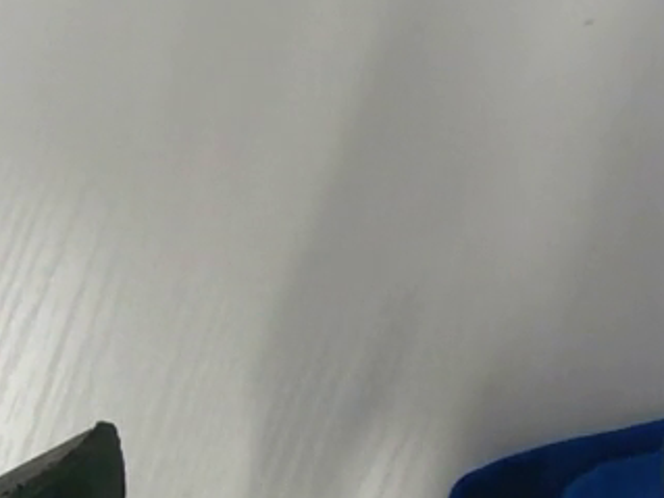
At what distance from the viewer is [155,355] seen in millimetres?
204

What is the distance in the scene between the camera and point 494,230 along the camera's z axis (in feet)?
0.62

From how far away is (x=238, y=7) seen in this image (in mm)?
203

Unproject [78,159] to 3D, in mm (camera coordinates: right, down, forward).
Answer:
(-56, -20, 209)

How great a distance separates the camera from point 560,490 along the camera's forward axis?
18.4 cm

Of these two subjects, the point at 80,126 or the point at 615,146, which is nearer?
the point at 615,146

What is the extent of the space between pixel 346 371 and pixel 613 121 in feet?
0.25

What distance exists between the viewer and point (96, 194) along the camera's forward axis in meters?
0.21

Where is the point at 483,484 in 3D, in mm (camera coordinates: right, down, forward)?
(33, 50, 187)

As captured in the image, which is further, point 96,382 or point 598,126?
point 96,382

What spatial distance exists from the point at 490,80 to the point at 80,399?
115 mm

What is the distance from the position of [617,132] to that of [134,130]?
0.10 meters

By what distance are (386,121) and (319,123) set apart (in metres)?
0.01

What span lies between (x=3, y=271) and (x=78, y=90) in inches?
1.75

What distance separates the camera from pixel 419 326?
0.19m

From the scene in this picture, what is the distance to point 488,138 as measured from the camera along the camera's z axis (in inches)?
7.52

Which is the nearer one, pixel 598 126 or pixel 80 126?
pixel 598 126

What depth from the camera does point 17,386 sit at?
0.21 meters

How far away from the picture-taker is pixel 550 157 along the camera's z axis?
0.19 meters

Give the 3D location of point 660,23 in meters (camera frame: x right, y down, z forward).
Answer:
(0.068, -0.046, 0.185)
